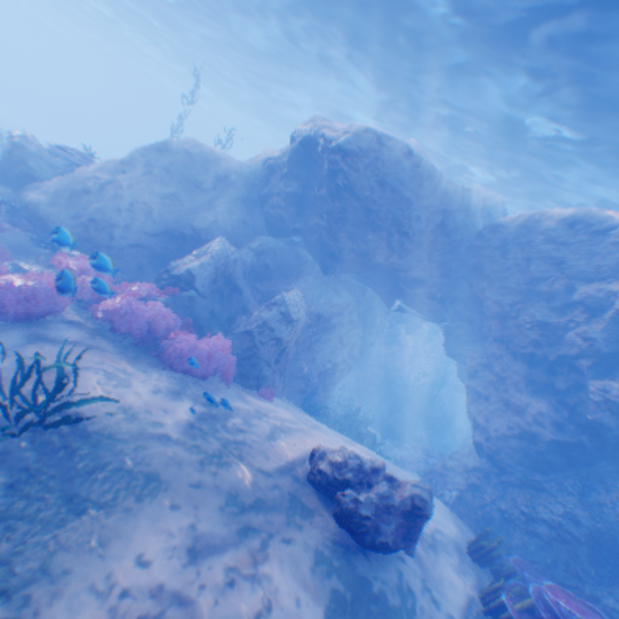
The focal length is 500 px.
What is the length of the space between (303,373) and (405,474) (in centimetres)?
415

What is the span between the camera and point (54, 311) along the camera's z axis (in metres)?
9.18

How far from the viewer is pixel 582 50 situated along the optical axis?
12737 millimetres

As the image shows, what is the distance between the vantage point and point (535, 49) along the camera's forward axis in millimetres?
13728

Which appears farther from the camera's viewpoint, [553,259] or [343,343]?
[343,343]

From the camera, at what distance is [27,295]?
28.5ft

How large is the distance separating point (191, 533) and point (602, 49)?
45.1ft

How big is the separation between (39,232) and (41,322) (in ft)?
16.8

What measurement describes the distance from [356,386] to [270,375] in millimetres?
9542

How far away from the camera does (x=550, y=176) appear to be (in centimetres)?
2189

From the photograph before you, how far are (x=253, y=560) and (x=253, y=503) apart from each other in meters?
0.85

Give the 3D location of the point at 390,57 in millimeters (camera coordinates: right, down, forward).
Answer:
(3028, -9453, 19115)

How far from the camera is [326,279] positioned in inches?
580

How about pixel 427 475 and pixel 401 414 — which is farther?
pixel 401 414

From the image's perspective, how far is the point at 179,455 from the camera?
22.7 ft

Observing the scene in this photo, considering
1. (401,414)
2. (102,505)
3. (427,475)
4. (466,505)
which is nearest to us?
(102,505)

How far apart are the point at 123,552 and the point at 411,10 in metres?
16.0

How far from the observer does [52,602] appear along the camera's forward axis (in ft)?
15.5

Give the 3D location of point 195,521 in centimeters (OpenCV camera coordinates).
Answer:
(-140, 257, 599)

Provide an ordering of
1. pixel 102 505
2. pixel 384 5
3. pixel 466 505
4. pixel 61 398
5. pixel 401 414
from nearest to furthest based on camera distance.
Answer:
pixel 102 505, pixel 61 398, pixel 466 505, pixel 384 5, pixel 401 414

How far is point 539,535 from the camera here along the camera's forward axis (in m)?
11.1

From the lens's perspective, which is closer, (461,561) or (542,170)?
(461,561)

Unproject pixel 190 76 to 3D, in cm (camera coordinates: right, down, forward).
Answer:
(-1119, -2172, 4689)
